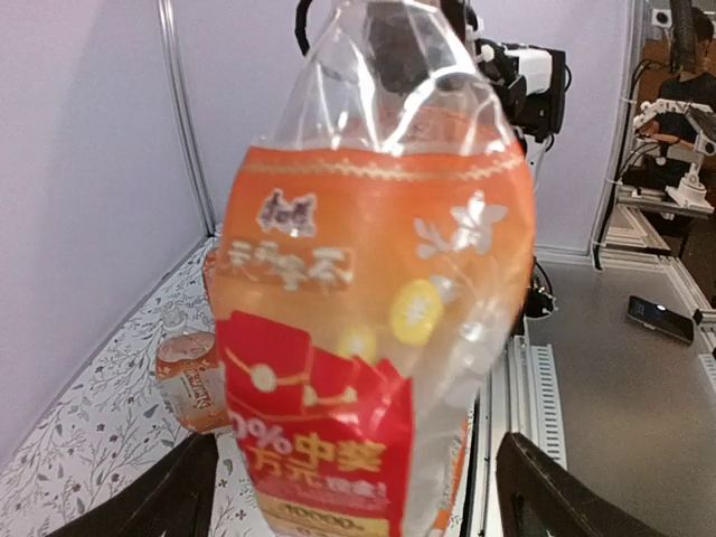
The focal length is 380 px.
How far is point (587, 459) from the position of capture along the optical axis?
410 millimetres

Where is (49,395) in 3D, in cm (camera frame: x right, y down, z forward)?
(-57.6, 24.9, 53.3)

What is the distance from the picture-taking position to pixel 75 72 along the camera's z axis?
53.0 centimetres

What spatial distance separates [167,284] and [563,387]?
837mm

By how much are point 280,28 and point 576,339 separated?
34.02 inches

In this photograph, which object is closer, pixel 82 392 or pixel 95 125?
pixel 82 392

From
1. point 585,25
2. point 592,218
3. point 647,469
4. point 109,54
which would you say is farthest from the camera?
point 592,218

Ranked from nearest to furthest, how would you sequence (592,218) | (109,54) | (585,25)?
(585,25) → (109,54) → (592,218)

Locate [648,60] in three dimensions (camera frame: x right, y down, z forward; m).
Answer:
(0.567, -0.392, 0.512)

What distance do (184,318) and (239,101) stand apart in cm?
51.7

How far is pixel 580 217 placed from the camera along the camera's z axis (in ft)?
2.537

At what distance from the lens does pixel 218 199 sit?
39.71 inches

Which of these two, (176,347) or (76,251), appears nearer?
(176,347)

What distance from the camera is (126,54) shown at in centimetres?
64.8

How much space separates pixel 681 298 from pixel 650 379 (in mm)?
305

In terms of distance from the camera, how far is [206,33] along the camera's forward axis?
2.448ft

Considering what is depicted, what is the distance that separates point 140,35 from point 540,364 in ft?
3.468

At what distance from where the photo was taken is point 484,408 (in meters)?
0.511

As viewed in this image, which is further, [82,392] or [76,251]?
[76,251]

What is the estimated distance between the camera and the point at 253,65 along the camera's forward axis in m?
0.774

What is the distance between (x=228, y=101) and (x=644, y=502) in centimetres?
111.2

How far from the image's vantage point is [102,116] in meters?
0.622

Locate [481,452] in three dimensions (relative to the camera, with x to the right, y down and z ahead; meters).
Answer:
(0.171, 0.254, 0.451)
